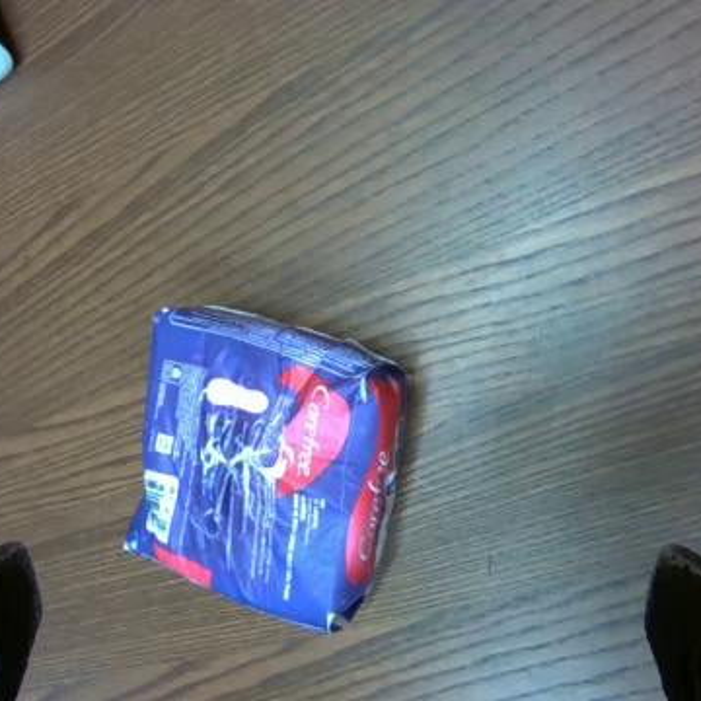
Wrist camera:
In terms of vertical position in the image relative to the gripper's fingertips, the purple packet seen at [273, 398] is further up.
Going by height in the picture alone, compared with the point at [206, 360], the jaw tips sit lower.
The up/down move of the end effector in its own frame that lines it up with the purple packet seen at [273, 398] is 6.3 cm down.
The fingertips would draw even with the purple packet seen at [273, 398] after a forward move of 16.9 cm.
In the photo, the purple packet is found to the left of the gripper.
